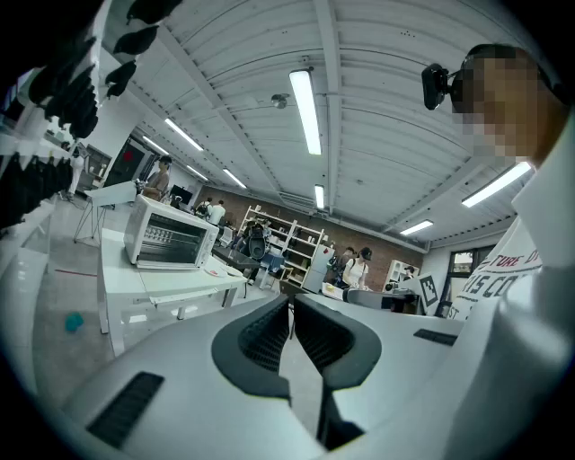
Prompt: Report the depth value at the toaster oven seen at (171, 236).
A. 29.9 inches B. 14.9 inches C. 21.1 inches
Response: C

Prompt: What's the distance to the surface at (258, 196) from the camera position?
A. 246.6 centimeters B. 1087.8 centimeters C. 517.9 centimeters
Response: C

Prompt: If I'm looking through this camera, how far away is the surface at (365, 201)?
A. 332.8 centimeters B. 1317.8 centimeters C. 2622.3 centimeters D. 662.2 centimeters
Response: A

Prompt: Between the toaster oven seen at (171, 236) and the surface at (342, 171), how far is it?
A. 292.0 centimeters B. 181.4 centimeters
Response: A

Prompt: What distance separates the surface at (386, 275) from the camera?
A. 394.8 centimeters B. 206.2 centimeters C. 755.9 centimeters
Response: A

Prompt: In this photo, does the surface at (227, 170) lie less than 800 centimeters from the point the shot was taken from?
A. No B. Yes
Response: B

